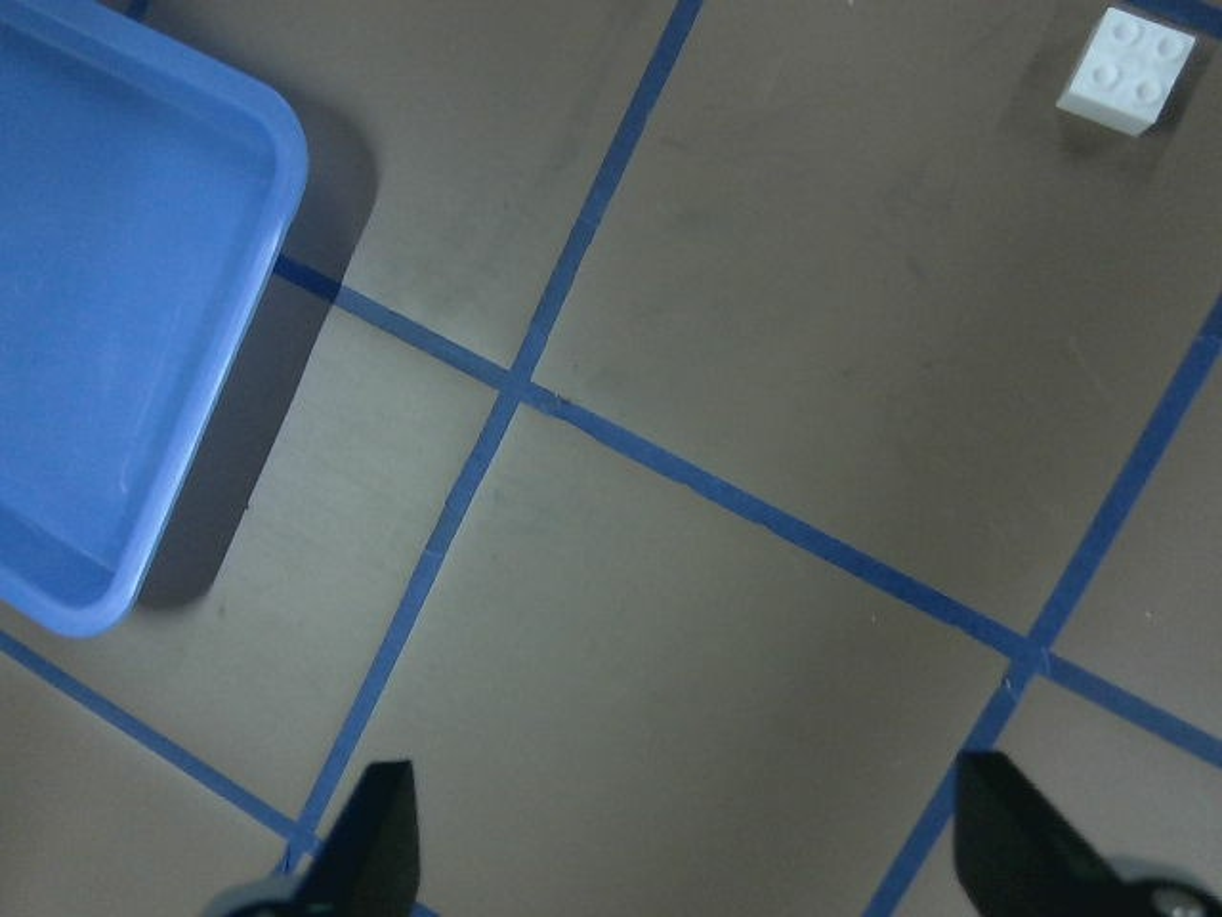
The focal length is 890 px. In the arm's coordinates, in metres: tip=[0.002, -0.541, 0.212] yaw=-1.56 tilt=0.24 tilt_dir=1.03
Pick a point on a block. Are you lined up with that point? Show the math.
Block: pixel (1131, 65)
Where the gripper would land: (751, 600)
Gap right in the image ≈ 0.139 m
Gap up in the image ≈ 0.196 m
Image right, in the arm's axes = (cos(yaw), sin(yaw)) = (cos(-1.56), sin(-1.56)) = (0.011, -1.000)
Image up, in the arm's axes = (-sin(yaw), cos(yaw)) = (1.000, 0.011)
Move = gap right × image right + gap up × image up = 0.139 × (0.011, -1.000) + 0.196 × (1.000, 0.011) = (0.198, -0.137) m
New position = tip + move = (0.002, -0.541) + (0.198, -0.137) = (0.200, -0.678) m
Length of the move = √(0.198² + (-0.137)²) = 0.241 m
Lined up (within 0.02 m)? 0.241 ≥ 0.02, so no
